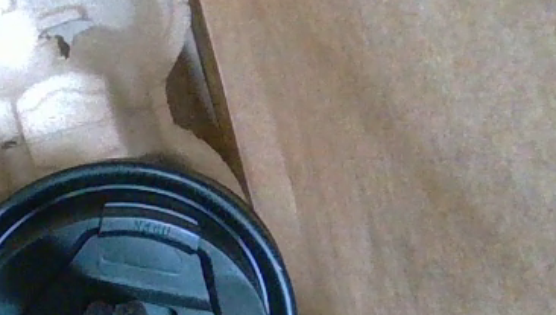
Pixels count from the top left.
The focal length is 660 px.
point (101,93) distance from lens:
6in.
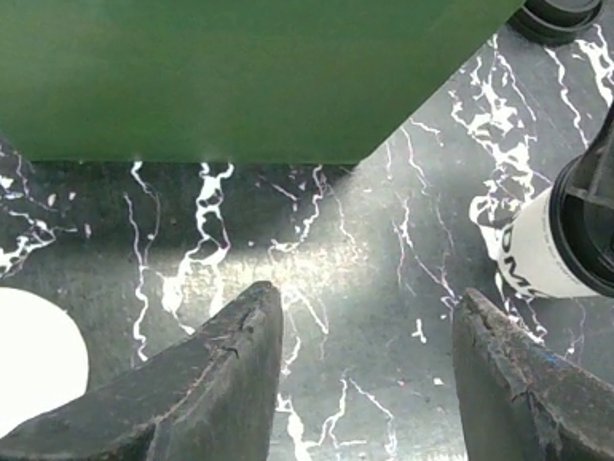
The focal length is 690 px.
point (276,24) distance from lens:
10in.
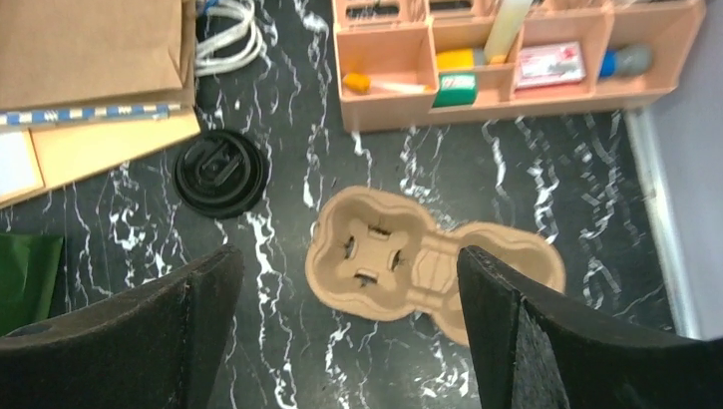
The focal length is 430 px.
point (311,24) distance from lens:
18in.
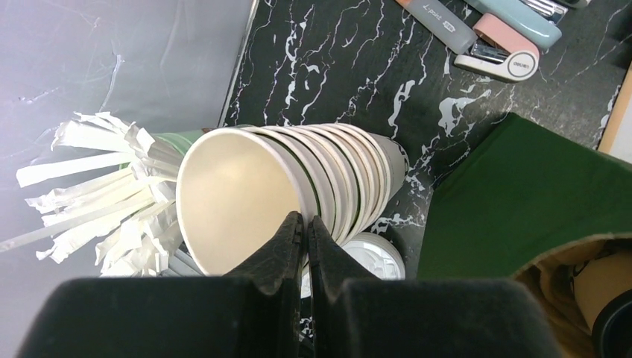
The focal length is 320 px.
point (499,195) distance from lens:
7in.
